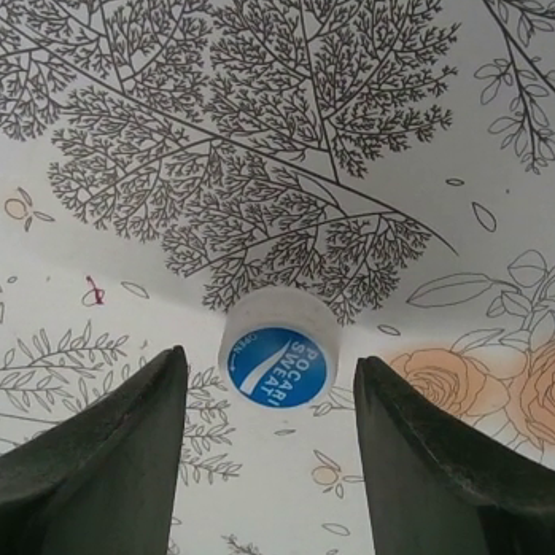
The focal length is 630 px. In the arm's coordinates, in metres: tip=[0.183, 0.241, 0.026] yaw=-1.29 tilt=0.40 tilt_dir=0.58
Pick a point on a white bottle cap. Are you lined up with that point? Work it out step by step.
White bottle cap: pixel (282, 334)
Going straight down, the gripper lands at: (270, 363)
Gap right in the image: about 0.003 m
Gap up in the image: about 0.008 m
Image right, in the arm's axes = (cos(yaw), sin(yaw)) = (cos(-1.29), sin(-1.29)) = (0.277, -0.961)
Image up, in the arm's axes = (-sin(yaw), cos(yaw)) = (0.961, 0.277)
Move = gap right * image right + gap up * image up = 0.003 * (0.277, -0.961) + 0.008 * (0.961, 0.277) = (0.009, -0.001) m
New position = tip + move = (0.183, 0.241) + (0.009, -0.001) = (0.192, 0.240) m
Length of the move = sqrt(0.009^2 + (-0.001)^2) = 0.009 m
Lined up (within 0.02 m)? 0.009 < 0.02, so yes
